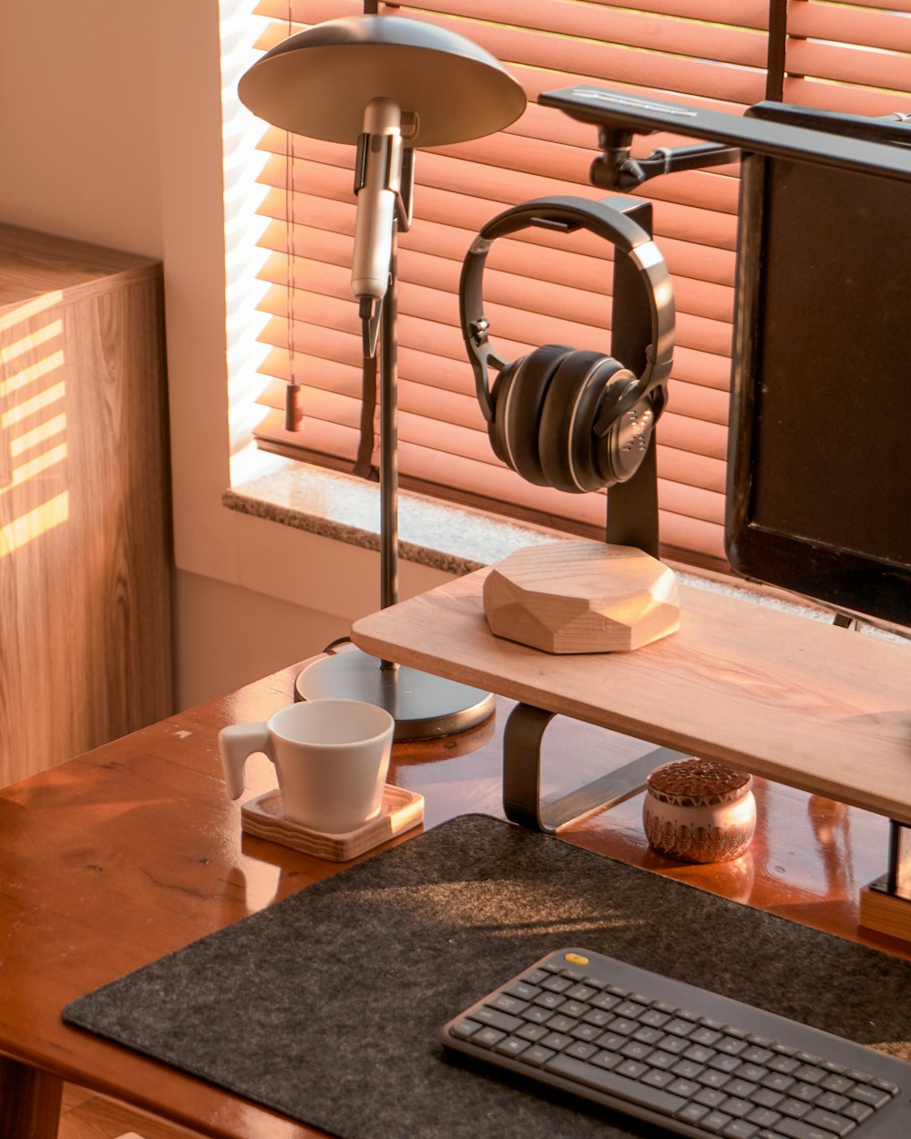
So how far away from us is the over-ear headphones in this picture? I'd estimate 1.57 m.
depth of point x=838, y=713 Close to 1.54 m.
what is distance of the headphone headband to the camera Around 1.56 m.
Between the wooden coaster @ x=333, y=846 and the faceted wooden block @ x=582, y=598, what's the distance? Looks like 0.22 m.
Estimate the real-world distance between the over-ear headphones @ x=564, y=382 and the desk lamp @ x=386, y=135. roughly 0.21 m
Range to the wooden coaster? It's 1.57 m away.
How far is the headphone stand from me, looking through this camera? Around 1.64 m.
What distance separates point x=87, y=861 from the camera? Its depth is about 1.57 m.
